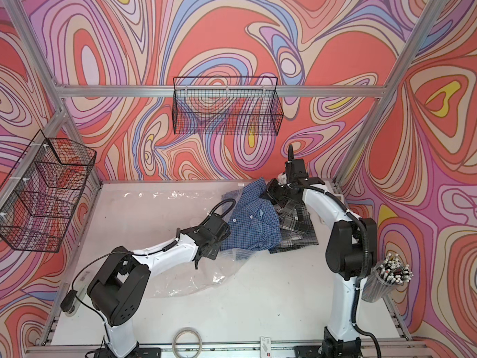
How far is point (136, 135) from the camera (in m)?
1.074
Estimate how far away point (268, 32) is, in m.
0.797
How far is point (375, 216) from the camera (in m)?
0.990
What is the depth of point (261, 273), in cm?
92.6
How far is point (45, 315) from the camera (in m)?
0.865
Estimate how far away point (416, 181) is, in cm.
79.4
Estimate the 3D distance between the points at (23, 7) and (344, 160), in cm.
130.6
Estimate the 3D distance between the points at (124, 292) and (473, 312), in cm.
84.2
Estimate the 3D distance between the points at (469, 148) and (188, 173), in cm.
96.2
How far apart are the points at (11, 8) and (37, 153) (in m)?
0.398
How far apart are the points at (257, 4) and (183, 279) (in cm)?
90.6
